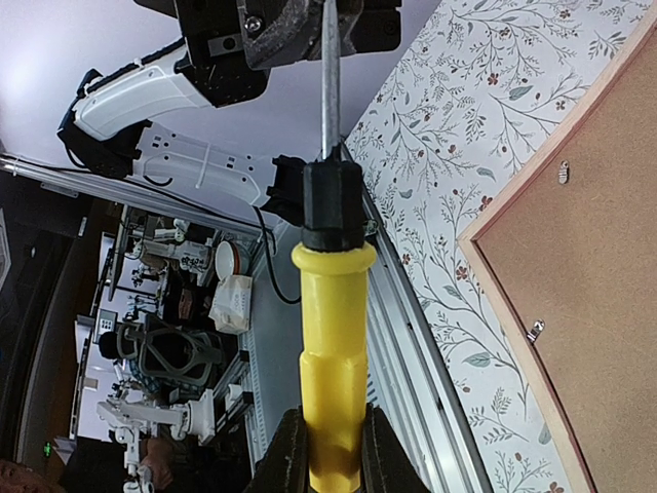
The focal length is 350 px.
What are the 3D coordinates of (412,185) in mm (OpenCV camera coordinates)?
(109, -79, 454)

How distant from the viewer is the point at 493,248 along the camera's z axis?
1.018 ft

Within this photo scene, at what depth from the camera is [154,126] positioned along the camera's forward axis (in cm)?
40.2

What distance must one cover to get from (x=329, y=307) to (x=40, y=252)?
206.41 inches

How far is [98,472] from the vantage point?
3.508 ft

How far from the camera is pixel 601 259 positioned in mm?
214

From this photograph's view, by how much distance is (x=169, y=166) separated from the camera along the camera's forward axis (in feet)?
1.352

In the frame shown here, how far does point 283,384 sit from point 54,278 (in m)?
4.481

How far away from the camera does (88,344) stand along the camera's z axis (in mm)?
2631

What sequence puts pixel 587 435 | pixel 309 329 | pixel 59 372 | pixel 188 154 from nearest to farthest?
pixel 309 329 → pixel 587 435 → pixel 188 154 → pixel 59 372

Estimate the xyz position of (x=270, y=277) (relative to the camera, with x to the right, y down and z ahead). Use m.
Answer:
(-0.135, 0.075, 0.780)

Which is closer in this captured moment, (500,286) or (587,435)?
(587,435)

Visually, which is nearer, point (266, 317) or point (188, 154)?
point (188, 154)

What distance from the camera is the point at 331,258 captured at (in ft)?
0.236

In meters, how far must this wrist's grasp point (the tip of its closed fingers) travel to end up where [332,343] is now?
0.035

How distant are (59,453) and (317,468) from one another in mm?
3806

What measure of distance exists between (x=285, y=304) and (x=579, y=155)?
583mm

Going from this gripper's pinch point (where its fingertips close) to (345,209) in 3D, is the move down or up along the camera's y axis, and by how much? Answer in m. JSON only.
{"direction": "up", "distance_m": 0.060}

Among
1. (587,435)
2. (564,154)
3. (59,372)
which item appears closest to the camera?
(587,435)

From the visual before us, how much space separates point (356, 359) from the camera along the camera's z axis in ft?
0.255

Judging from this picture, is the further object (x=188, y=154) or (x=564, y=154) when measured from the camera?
(x=188, y=154)

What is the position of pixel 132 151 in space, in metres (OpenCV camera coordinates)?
(-0.246, -0.116, 0.378)

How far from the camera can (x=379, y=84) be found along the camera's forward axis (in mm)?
622

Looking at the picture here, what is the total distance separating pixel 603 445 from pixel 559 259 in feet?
0.504

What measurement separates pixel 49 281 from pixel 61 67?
171.82 inches

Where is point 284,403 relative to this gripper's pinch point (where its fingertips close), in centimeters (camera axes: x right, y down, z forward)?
(-8.7, 24.5, 51.6)

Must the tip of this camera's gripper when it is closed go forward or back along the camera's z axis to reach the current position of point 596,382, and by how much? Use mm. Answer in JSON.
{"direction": "forward", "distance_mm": 98}
